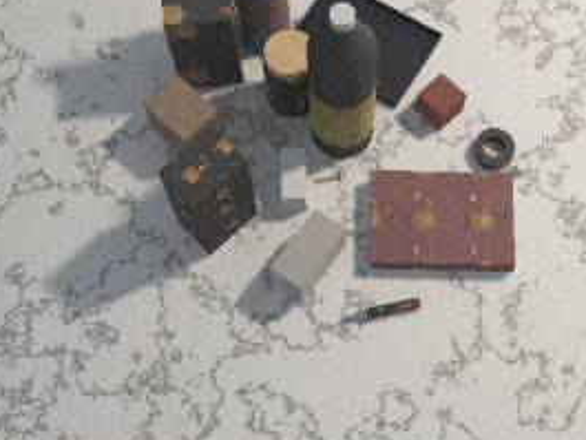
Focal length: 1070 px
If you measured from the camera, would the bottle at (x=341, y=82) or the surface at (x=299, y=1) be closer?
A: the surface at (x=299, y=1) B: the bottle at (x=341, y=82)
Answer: B
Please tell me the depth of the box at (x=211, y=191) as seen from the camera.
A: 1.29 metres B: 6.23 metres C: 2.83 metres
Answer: A
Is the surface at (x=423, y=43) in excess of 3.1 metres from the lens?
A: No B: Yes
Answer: A
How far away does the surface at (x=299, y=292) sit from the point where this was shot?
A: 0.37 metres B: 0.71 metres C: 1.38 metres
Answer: C
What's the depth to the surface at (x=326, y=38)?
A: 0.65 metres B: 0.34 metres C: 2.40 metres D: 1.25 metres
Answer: D
